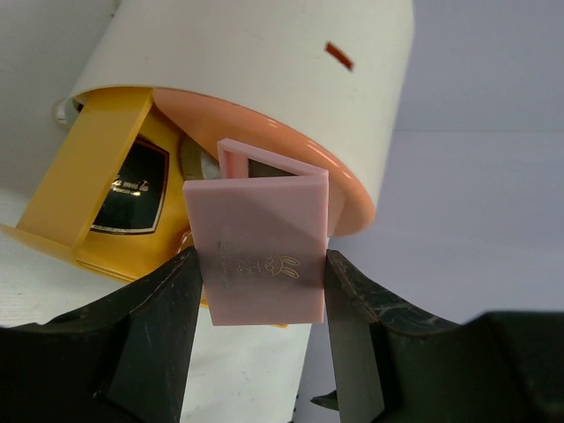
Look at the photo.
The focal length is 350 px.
fingertip-to-peach cap located at (300, 145) distance - 5.9cm
fingertip-to-flat pink case located at (264, 251) distance - 1.1cm
fingertip-to-open yellow drawer located at (76, 208) distance - 9.1cm
fingertip-to-black square compact located at (132, 189) distance - 12.4cm
